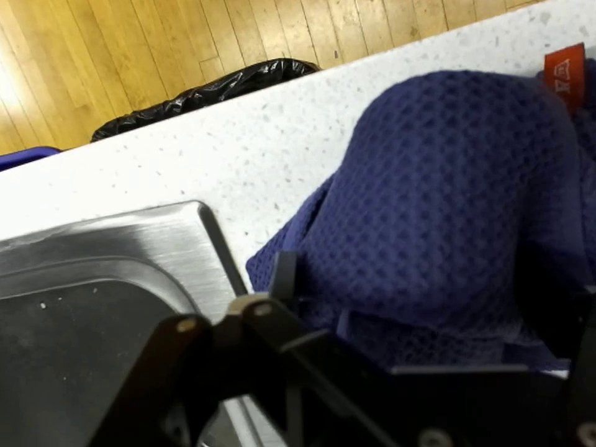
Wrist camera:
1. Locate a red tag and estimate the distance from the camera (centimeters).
x=564, y=74, 15.8 centimeters
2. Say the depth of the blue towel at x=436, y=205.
About 12.3 centimeters from the camera.
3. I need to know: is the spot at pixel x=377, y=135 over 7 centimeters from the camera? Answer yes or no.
Yes
